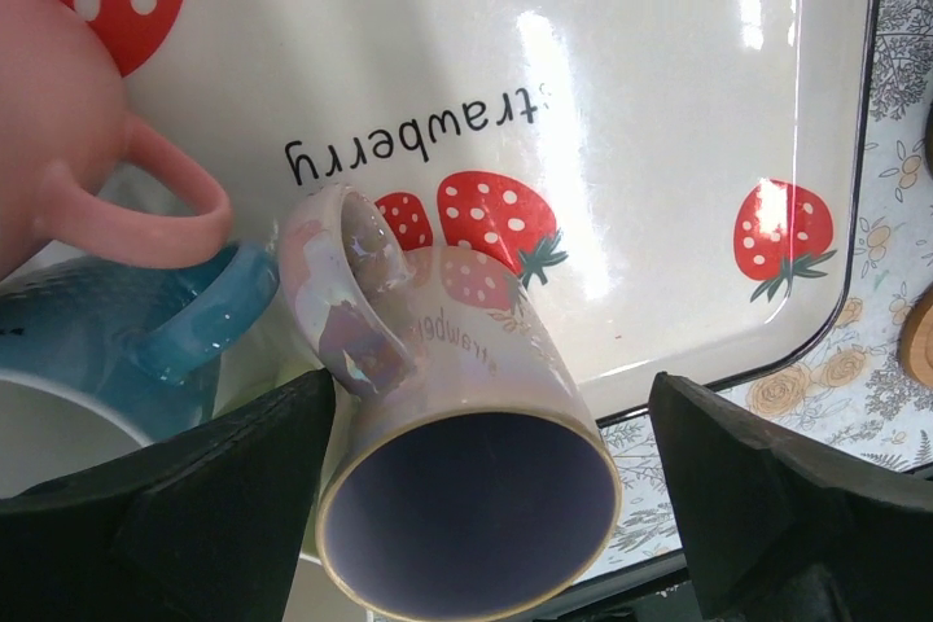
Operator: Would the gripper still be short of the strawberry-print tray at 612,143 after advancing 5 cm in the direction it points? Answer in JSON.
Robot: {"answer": true}
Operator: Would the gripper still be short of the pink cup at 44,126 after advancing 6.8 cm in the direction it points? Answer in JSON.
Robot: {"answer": false}
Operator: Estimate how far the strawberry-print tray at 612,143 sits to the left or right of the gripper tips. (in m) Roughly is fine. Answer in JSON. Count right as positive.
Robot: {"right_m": 0.05}
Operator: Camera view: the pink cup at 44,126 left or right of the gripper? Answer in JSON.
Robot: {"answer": "left"}
